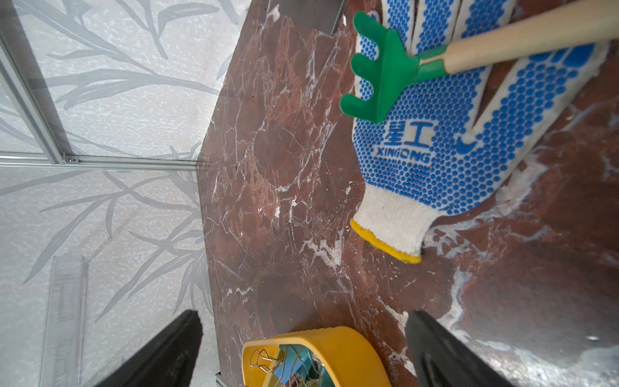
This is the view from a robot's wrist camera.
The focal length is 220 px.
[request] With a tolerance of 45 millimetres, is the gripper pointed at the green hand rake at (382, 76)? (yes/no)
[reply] no
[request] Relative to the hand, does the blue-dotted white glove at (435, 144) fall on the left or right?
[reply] Right, I think.
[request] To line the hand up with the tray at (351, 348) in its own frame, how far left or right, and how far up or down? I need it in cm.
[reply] Aligning the claw with the tray at (351, 348) in the gripper's own frame takes 4.4 centimetres right and 11.6 centimetres down.
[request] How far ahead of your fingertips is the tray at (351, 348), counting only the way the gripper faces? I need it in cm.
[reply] 5.6 centimetres in the pointing direction.
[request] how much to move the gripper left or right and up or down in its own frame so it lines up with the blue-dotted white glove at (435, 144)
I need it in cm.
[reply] Shift 9.7 centimetres right and 4.7 centimetres up.
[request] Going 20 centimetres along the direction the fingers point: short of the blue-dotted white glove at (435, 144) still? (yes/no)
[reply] no
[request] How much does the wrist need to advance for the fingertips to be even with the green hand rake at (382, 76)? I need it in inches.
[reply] Looks like 5.8 inches.
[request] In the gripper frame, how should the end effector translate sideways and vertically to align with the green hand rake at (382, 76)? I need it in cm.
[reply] It's 6.7 centimetres right and 8.9 centimetres up in the gripper's frame.
